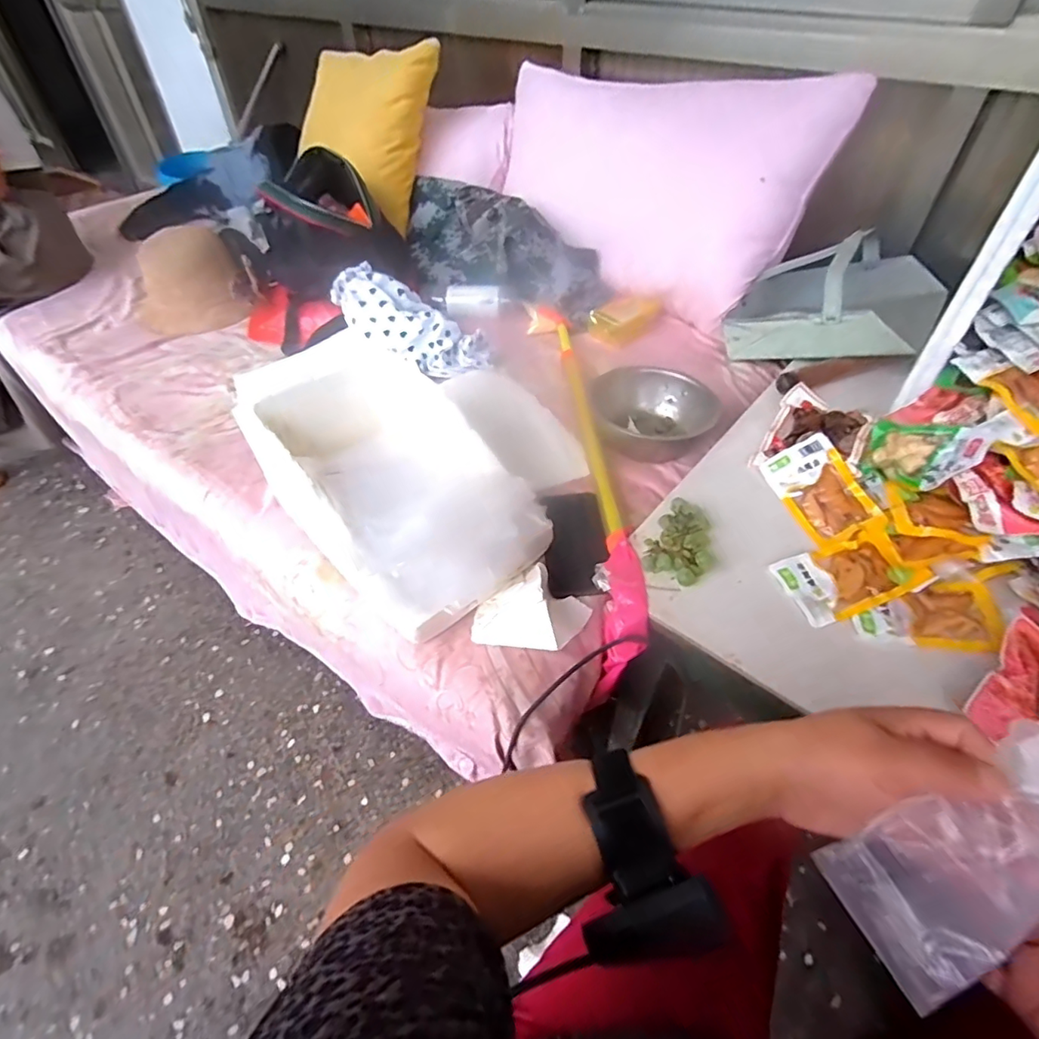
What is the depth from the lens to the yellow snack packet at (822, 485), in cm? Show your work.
Opposite edges: (786, 448), (853, 541)
Real size across the view ≈ 13.6 cm
Apparent size = √((853 − 786)² + (541 − 448)²) = 115 px
Focal length ≈ 550 px
Depth = focal length × real size / apparent size = 550 × 13.6 / 115 = 65.0 cm
